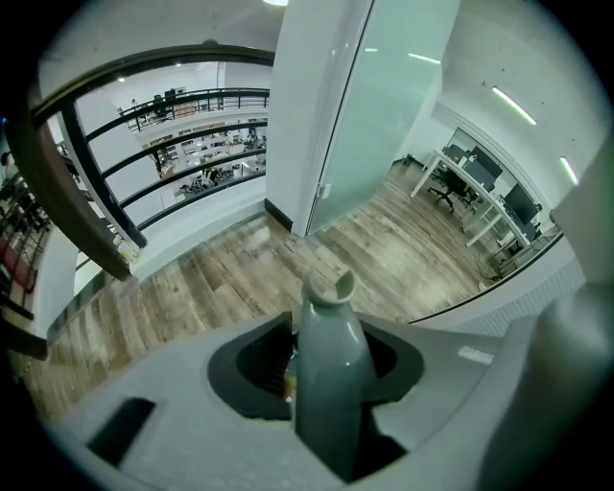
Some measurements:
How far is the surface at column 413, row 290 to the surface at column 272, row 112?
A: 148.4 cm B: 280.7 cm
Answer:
A
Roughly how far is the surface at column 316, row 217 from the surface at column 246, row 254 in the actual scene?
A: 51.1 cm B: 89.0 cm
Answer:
A
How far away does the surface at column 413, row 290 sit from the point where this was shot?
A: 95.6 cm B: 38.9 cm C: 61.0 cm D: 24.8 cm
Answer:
A
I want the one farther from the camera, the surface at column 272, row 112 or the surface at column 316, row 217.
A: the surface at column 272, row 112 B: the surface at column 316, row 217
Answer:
B
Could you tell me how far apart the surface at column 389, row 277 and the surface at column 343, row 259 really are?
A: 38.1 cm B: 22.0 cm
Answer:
A
